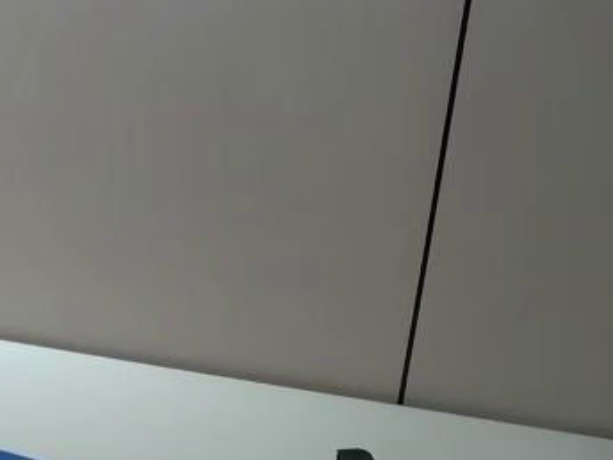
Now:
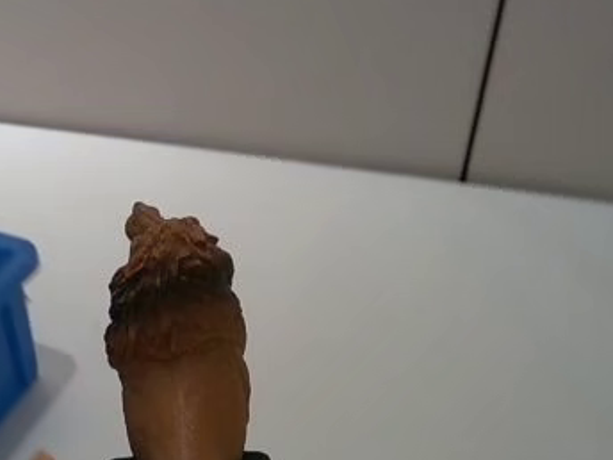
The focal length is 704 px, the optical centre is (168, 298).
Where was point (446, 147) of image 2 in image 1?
[385, 374]
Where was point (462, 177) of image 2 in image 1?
[400, 400]
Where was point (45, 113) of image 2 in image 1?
[36, 330]
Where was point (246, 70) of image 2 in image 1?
[220, 306]
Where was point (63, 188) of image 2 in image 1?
[60, 403]
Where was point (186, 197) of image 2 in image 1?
[171, 414]
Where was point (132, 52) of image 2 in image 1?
[121, 285]
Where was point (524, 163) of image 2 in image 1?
[451, 390]
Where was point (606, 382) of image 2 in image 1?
out of view
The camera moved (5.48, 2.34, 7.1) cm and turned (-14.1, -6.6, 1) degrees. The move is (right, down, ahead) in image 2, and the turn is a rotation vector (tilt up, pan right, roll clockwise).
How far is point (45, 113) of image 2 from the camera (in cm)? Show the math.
Same point in image 1: (36, 330)
Lens distortion: small
With the camera's turn undone = (36, 330) rotated by (14.1, 6.6, -1) degrees = (116, 157)
Disparity in x = 116 - 45 = 71 px
Pixels from centre = 116 - 168 = -52 px
Depth = (focal length · move right - pixels from centre · move ahead) / disparity = (704 · 5.48 - (-52) · 7.1) / 71 = (3857.92 - (-369.2)) / 71 = 4227.12 / 71 = 59.5 cm
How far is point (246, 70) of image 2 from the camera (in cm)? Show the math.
Same point in image 1: (220, 306)
Lens distortion: small
With the camera's turn undone = (220, 306) rotated by (14.1, 6.6, -1) degrees = (304, 126)
Disparity in x = 304 - 246 = 58 px
Pixels from centre = 304 - 168 = 136 px
Depth = (focal length · move right - pixels from centre · move ahead) / disparity = (704 · 5.48 - 136 · 7.1) / 58 = (3857.92 - 965.6) / 58 = 2892.32 / 58 = 49.9 cm
